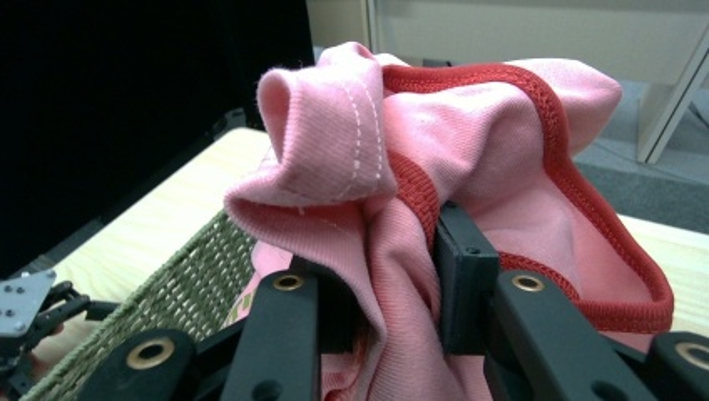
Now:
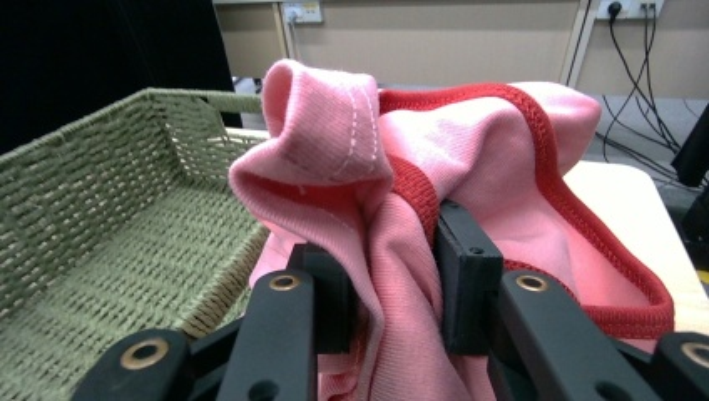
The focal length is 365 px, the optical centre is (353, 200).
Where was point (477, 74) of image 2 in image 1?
[580, 59]
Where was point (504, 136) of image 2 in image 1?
moved
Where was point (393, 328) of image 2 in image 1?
moved
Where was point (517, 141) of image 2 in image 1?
moved
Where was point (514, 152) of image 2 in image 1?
moved
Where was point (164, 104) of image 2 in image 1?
hidden
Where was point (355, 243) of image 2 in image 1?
moved
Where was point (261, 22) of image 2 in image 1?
out of view
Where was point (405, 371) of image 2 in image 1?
moved
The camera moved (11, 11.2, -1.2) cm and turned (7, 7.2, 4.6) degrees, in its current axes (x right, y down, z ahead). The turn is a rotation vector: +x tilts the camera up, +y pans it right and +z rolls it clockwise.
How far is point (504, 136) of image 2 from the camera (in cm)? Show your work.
Match in image 1: it moved, so can't triangulate
Depth by eye ~ 9.6 cm
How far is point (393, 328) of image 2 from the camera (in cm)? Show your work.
Match in image 1: it moved, so can't triangulate
Depth by eye ~ 7.4 cm
